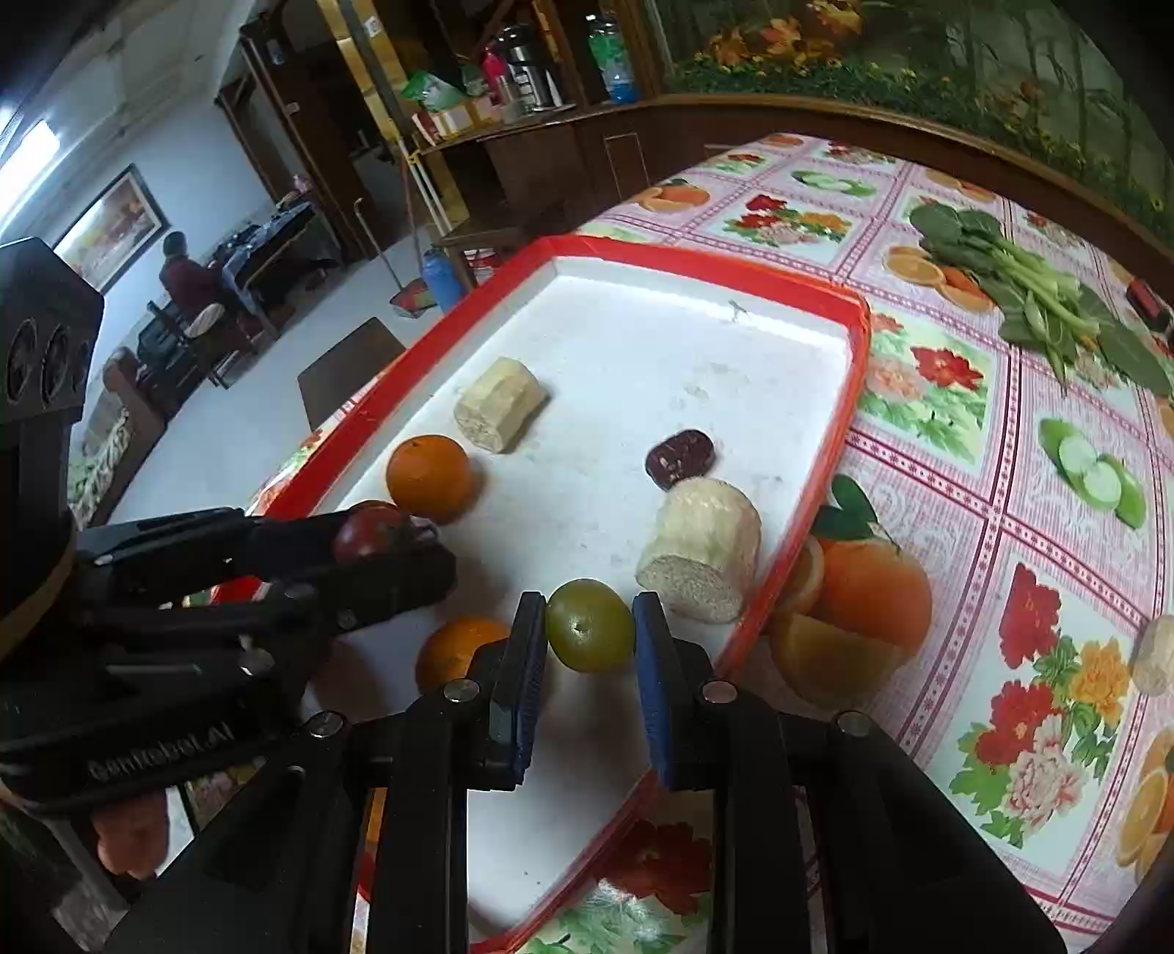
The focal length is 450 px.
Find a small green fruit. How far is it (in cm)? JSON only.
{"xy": [591, 624], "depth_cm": 10.8}
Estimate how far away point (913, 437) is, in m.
0.15
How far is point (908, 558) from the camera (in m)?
0.13
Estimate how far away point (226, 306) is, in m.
2.34
